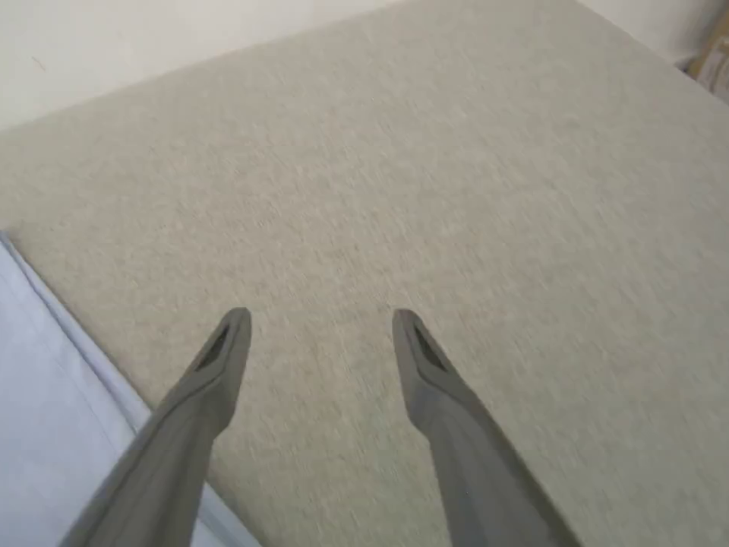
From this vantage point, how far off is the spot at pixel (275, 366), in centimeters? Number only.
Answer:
17.6
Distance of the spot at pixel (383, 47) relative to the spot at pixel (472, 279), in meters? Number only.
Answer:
0.222
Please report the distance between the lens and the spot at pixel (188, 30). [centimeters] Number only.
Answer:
44.8
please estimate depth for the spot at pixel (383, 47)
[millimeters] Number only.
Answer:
305
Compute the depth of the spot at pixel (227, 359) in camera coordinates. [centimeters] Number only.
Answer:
8.5
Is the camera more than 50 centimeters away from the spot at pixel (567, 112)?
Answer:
no
